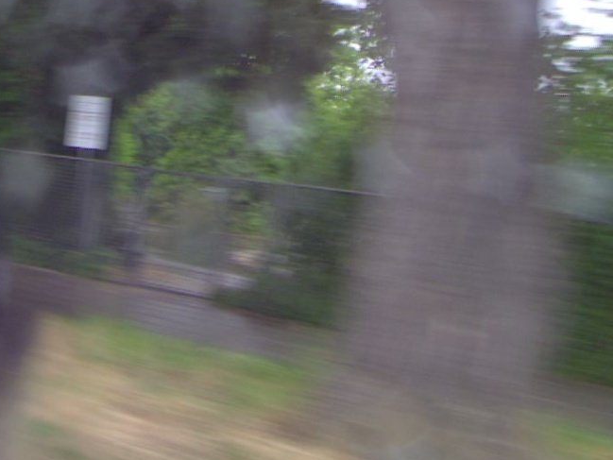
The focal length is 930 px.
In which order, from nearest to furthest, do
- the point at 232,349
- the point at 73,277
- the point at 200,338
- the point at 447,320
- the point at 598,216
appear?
1. the point at 447,320
2. the point at 232,349
3. the point at 200,338
4. the point at 598,216
5. the point at 73,277

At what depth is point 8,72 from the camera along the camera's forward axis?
1159cm

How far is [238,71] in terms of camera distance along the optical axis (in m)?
10.9

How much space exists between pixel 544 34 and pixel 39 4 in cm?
897

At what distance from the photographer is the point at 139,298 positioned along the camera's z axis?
915 centimetres

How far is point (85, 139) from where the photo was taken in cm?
1083

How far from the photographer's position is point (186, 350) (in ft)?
22.1

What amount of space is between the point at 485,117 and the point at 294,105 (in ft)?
28.1

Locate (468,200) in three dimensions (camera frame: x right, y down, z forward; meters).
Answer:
(0.69, -0.13, 4.28)

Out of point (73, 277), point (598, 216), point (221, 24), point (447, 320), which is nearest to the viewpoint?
point (447, 320)

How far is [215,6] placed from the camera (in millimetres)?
9705

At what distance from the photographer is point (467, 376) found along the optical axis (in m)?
4.19

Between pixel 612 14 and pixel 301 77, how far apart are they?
10.8 ft

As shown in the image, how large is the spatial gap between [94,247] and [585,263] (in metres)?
4.93

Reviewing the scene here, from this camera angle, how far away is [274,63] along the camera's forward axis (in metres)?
11.1

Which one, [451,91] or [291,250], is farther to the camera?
[291,250]

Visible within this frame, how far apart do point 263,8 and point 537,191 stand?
19.2ft

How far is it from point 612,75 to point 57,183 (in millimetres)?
6312

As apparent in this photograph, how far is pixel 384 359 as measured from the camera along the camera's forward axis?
14.2ft

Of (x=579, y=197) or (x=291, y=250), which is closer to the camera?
(x=579, y=197)

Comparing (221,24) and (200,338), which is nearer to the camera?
(200,338)

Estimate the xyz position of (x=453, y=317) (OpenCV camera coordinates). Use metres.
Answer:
(0.60, 0.36, 4.17)

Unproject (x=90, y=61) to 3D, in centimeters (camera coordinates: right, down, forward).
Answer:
(-261, -196, 1098)
